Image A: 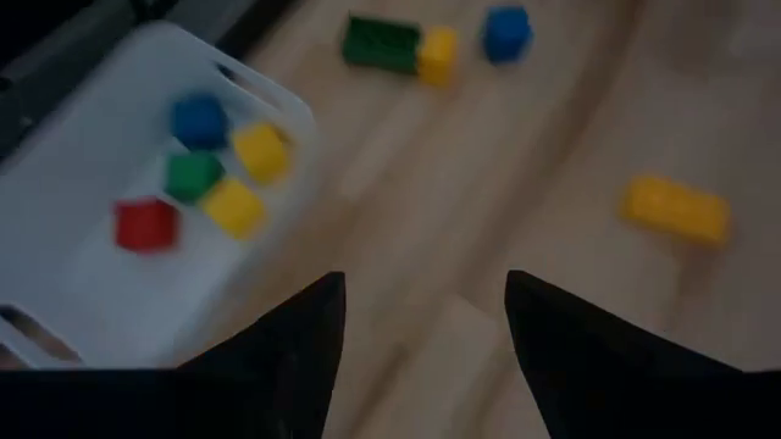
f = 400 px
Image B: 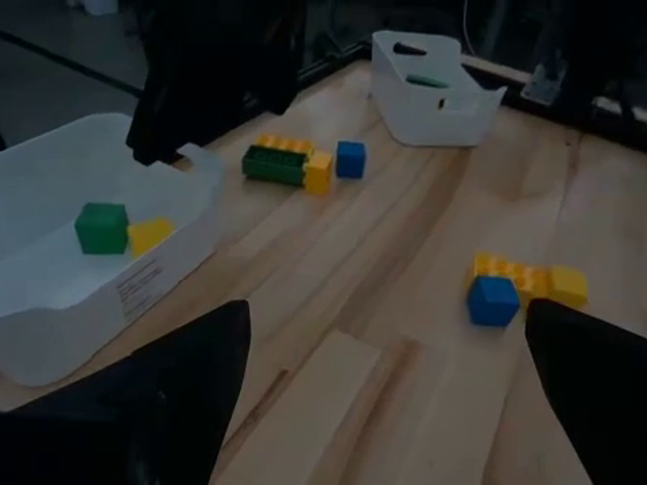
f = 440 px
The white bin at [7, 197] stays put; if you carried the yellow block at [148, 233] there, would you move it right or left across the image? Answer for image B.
Left
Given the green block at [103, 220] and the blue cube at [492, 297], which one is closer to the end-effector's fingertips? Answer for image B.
The blue cube
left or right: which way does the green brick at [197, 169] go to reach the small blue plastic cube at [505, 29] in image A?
Right
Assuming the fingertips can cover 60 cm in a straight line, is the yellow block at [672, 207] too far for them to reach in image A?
No
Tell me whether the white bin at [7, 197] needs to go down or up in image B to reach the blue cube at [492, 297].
Down
